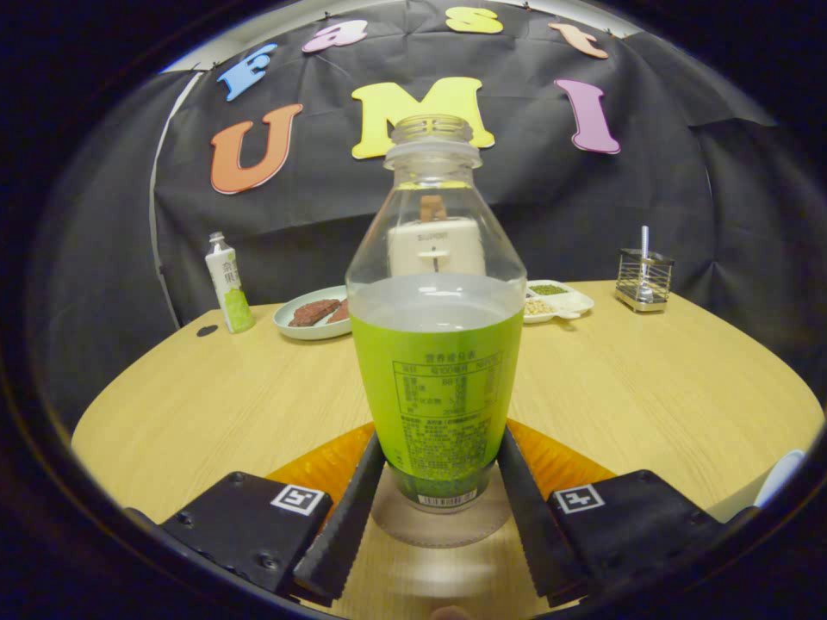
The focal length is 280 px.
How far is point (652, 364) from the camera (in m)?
0.255
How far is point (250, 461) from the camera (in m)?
0.150
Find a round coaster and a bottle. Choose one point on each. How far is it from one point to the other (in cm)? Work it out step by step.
Round coaster: at (403, 515), depth ≈ 12.4 cm
Bottle: at (438, 276), depth ≈ 7.8 cm
Gap in the image plane ≈ 15.4 cm
Depth gap = 12.4 - 7.8 = 4.6 cm
Distance = √(gap in the image plane² + depth gap²) = √(15.4² + 4.6²) = 16.1 cm
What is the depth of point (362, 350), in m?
0.090
